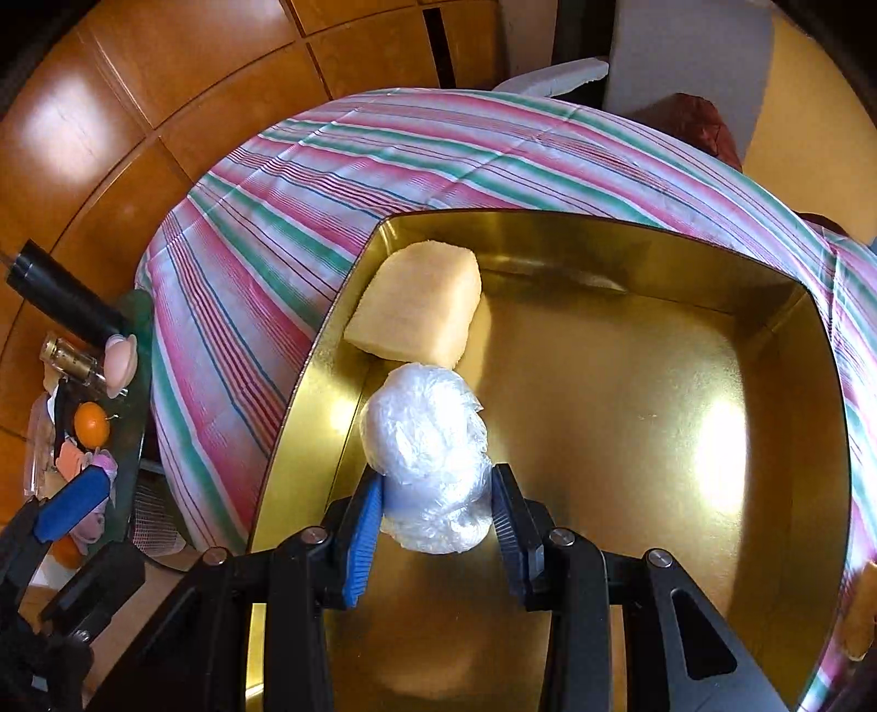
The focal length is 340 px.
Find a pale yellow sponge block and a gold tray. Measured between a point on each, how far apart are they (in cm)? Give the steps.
Pale yellow sponge block: pixel (415, 310), depth ≈ 15.3 cm
Gold tray: pixel (656, 384), depth ≈ 15.6 cm
Gap in the image plane ≈ 13.4 cm
Depth gap = 15.6 - 15.3 = 0.3 cm
Distance = √(gap in the image plane² + depth gap²) = √(13.4² + 0.3²) = 13.4 cm
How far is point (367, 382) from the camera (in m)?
0.185
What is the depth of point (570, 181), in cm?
23.5
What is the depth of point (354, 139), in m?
0.348
